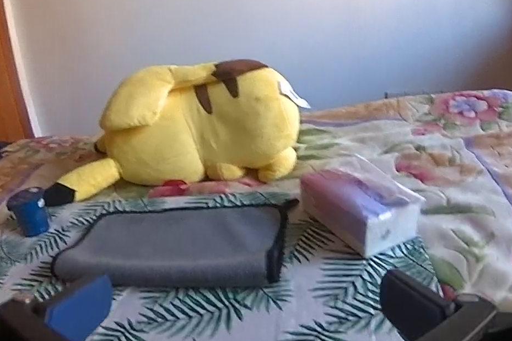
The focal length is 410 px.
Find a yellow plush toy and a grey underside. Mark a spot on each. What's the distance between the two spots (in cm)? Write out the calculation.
Yellow plush toy: at (216, 120), depth ≈ 71.3 cm
Grey underside: at (173, 248), depth ≈ 50.1 cm
Gap in the image plane ≈ 19.2 cm
Depth gap = 71.3 − 50.1 = 21.2 cm
Distance = √(gap in the image plane² + depth gap²) = √(19.2² + 21.2²) = 28.6 cm
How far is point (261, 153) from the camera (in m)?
0.715
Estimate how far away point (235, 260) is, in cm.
44.1
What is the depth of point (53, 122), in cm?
190.0
